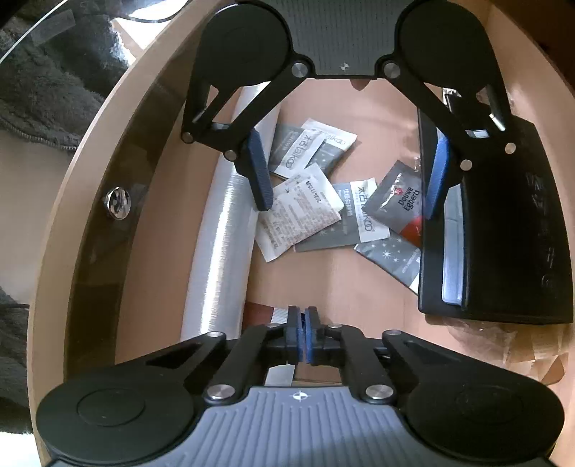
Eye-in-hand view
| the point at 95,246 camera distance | 3.1 inches |
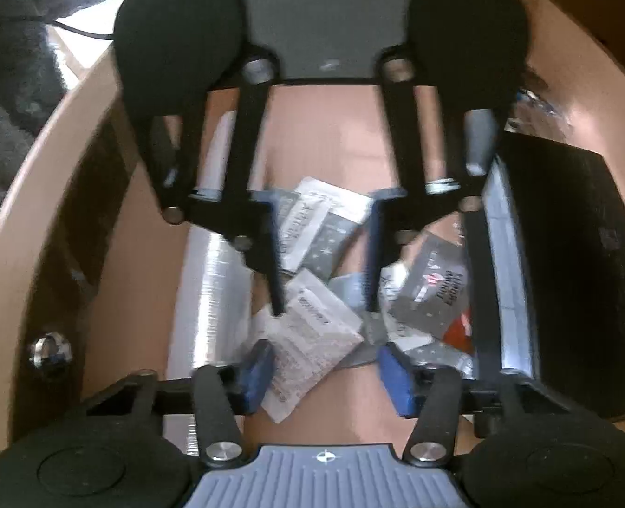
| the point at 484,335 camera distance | 6.0 inches |
